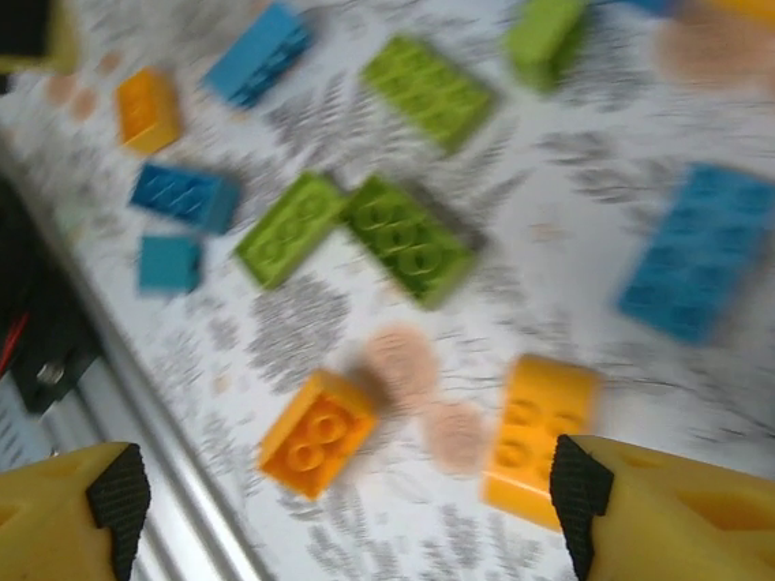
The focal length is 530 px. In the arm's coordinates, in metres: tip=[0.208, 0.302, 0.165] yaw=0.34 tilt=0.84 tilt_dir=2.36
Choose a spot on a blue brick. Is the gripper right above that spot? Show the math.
Blue brick: pixel (199, 199)
Going straight down, the gripper lands at: (492, 441)
Offset right in the image: about -0.155 m
Offset up in the image: about 0.133 m
Image right, in the arm's axes = (cos(yaw), sin(yaw)) = (cos(0.34), sin(0.34)) = (0.943, 0.333)
Image up, in the arm's axes = (-sin(yaw), cos(yaw)) = (-0.333, 0.943)
Move = offset right * image right + offset up * image up = -0.155 * (0.943, 0.333) + 0.133 * (-0.333, 0.943) = (-0.190, 0.074) m
Target = tip + move = (0.208, 0.302) + (-0.190, 0.074) = (0.018, 0.376) m
Length of the move = sqrt((-0.190)^2 + 0.074^2) = 0.204 m
Lined up (within 0.02 m)? 0.204 >= 0.02, so no
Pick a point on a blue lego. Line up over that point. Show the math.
Blue lego: pixel (710, 240)
Going straight down, the gripper lands at: (492, 441)
Offset right in the image: about 0.083 m
Offset up in the image: about 0.068 m
Image right, in the arm's axes = (cos(yaw), sin(yaw)) = (cos(0.34), sin(0.34)) = (0.943, 0.333)
Image up, in the arm's axes = (-sin(yaw), cos(yaw)) = (-0.333, 0.943)
Move = offset right * image right + offset up * image up = 0.083 * (0.943, 0.333) + 0.068 * (-0.333, 0.943) = (0.056, 0.092) m
Target = tip + move = (0.208, 0.302) + (0.056, 0.092) = (0.264, 0.394) m
Length of the move = sqrt(0.056^2 + 0.092^2) = 0.108 m
Lined up before the move (within 0.02 m)? 0.108 >= 0.02, so no
